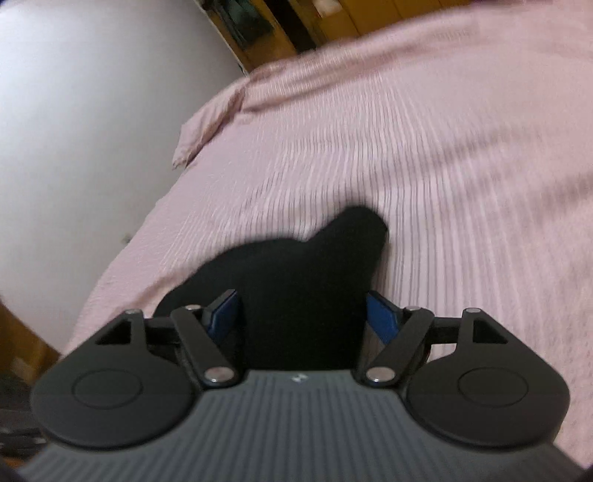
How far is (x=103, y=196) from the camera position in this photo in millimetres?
1417

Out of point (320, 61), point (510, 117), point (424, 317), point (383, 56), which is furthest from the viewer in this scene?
point (320, 61)

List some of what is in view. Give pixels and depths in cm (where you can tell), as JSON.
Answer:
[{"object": "black sock", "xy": [308, 282]}, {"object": "pale wall", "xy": [93, 130], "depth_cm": 135.4}]

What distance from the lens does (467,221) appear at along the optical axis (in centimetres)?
17.7

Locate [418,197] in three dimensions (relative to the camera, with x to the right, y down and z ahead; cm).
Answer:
(10.1, -3.0, 22.2)

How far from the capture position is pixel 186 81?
217.9 centimetres

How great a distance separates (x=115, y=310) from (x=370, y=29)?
107.39 inches

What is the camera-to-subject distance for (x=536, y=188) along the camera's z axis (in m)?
0.15

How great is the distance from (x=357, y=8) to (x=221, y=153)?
2.29m

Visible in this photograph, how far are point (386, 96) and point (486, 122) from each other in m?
0.24

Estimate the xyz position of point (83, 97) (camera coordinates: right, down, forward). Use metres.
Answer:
(-1.474, -0.906, 1.262)

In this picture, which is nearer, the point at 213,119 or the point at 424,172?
the point at 424,172

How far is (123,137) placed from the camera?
5.172ft

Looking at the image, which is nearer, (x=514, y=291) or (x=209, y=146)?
(x=514, y=291)

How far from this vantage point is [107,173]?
145.3 centimetres

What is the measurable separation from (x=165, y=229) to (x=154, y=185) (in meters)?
1.54

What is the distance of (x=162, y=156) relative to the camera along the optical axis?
1875 mm

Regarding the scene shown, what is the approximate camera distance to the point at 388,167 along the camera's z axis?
0.866 feet
